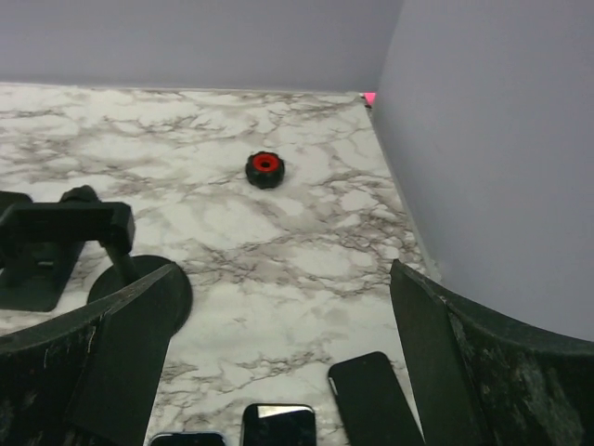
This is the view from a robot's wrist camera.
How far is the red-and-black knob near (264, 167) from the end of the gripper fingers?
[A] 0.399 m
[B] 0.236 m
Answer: A
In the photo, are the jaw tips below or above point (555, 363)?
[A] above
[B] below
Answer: A
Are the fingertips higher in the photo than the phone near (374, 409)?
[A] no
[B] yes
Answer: B
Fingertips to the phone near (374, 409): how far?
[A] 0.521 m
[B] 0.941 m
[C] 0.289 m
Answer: C
